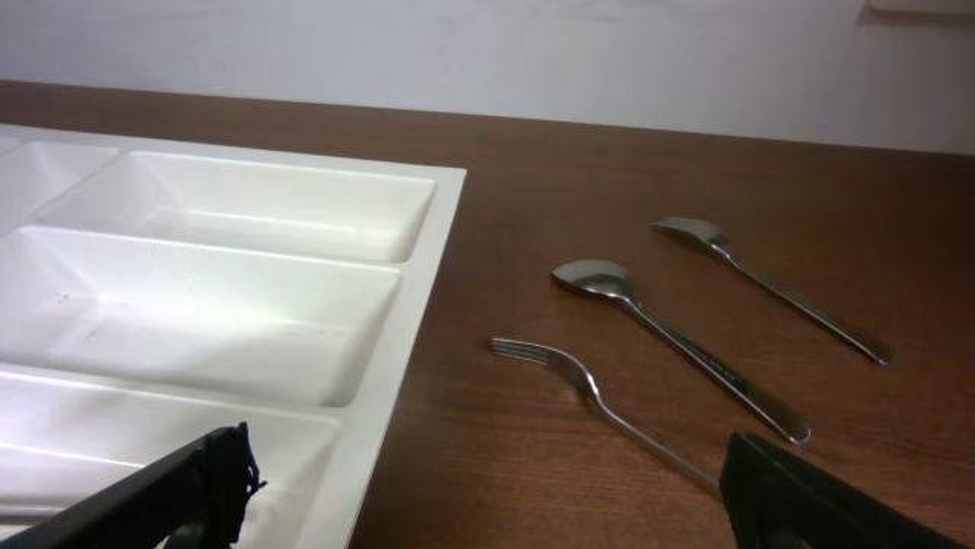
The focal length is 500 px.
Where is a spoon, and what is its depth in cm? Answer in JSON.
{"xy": [594, 276], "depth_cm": 35.5}
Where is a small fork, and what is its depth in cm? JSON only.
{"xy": [537, 353], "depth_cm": 31.1}
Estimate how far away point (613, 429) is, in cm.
27.2
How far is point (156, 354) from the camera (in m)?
0.30
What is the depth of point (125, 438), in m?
0.24
